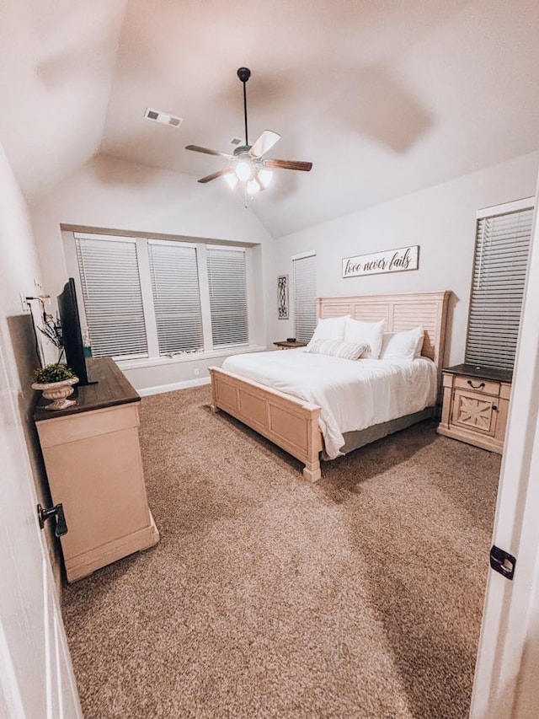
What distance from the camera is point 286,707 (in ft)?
3.51

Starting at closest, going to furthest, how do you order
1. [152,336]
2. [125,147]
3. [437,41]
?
1. [437,41]
2. [125,147]
3. [152,336]

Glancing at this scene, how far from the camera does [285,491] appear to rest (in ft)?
7.43

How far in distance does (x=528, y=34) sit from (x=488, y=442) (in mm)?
3010

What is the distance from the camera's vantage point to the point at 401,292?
3.77 meters

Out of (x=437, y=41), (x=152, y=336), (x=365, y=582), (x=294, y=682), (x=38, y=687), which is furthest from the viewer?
(x=152, y=336)

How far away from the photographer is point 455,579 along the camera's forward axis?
5.00 feet

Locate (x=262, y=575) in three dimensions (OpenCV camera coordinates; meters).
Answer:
(-0.04, 1.15, 1.58)

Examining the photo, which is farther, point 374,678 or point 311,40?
point 311,40

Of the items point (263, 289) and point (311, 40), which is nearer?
point (311, 40)

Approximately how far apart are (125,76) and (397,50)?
215 centimetres

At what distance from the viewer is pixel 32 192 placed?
3.06 m

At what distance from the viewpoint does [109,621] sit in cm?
138

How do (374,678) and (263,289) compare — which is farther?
(263,289)

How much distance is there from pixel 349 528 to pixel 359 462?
0.84m

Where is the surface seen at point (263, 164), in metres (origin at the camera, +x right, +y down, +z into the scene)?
(-0.06, -1.73, 2.63)

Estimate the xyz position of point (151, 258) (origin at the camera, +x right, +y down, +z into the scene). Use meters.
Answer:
(-1.86, -1.59, 4.66)

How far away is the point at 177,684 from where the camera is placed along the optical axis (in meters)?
1.14

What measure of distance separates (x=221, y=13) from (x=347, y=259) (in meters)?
3.00

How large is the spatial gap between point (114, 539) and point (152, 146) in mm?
4133

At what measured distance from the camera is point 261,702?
1083 millimetres

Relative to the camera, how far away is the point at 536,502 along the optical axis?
58 centimetres

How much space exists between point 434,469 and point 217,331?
413 cm
